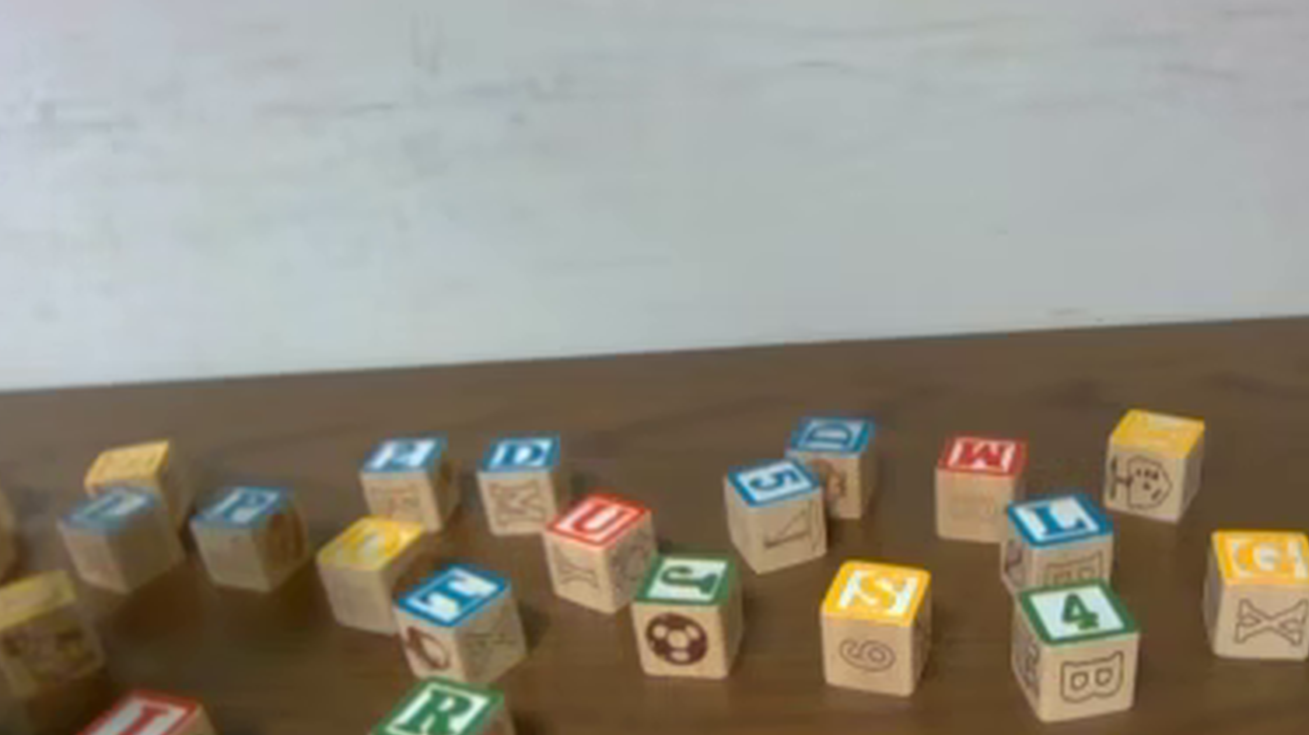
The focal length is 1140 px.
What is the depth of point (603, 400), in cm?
57.9
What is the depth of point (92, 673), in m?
0.41
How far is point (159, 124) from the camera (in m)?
0.58
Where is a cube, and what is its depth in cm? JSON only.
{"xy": [880, 593], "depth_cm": 36.3}
